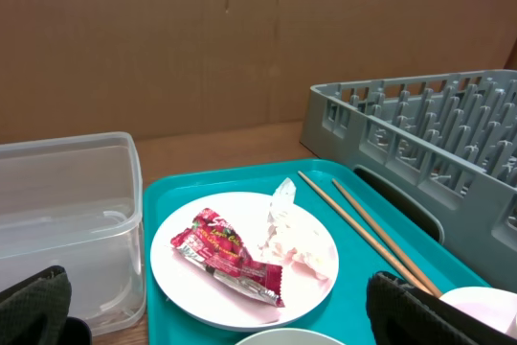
[INFO] hand lateral shift for the red snack wrapper at (210, 244) (inches; count right as positive): -0.4
[INFO] left-right and up-down from the gripper's centerline to the large teal plastic tray at (337, 319) (inches; use signs: + is right and up): 4.0, -6.2
